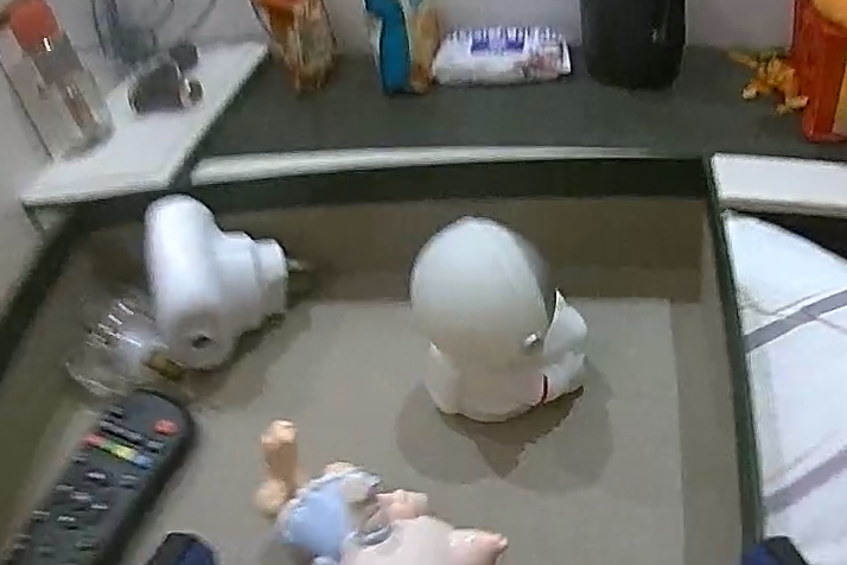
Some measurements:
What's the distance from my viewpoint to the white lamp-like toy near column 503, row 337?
It's about 21.7 cm away.
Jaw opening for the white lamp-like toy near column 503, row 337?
Just about 4.2 cm.
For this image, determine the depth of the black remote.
It's about 23.1 cm away.
